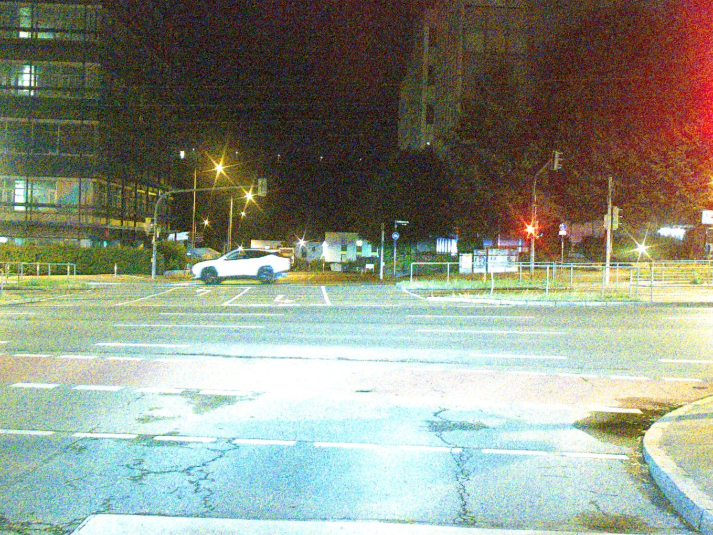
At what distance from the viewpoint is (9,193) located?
59.5 metres

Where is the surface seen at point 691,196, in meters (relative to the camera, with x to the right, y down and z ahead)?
(19.90, -4.02, 49.78)

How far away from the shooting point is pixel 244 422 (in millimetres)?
7788

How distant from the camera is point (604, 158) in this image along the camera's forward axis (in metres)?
62.0

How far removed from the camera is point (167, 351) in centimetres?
1301

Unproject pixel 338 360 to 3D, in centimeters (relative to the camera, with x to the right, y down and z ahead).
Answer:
(-26, 129, 1242)

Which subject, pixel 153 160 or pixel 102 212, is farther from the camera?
pixel 153 160

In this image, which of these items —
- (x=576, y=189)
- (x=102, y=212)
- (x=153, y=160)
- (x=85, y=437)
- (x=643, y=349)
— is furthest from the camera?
(x=153, y=160)

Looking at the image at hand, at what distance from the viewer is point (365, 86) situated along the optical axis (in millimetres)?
27472

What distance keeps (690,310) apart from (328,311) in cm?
917

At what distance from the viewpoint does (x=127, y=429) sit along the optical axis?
24.3 feet

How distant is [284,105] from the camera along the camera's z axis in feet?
102

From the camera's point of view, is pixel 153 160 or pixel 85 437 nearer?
pixel 85 437

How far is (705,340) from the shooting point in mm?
15700

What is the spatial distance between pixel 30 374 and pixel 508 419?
5820mm

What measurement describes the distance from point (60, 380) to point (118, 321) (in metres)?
8.60

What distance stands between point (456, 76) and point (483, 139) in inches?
487

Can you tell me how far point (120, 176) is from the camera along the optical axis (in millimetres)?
63777

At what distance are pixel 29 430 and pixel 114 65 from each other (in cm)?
5658

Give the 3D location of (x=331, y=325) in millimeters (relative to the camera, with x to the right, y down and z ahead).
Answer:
(-526, 1162, 18033)

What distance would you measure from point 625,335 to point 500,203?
35147 mm

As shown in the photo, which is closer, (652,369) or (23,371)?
(23,371)

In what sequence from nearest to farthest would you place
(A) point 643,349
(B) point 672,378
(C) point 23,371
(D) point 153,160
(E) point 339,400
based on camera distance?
1. (E) point 339,400
2. (C) point 23,371
3. (B) point 672,378
4. (A) point 643,349
5. (D) point 153,160
